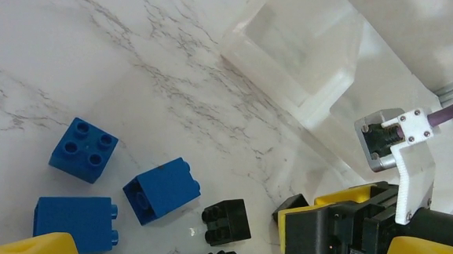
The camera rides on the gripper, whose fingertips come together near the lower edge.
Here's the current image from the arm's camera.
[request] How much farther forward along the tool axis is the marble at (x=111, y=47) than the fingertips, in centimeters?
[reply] 20.2 centimeters from the fingertips.
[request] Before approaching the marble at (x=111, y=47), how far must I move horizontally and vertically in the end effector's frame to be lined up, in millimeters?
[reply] It's 104 millimeters to the left and 25 millimeters up.
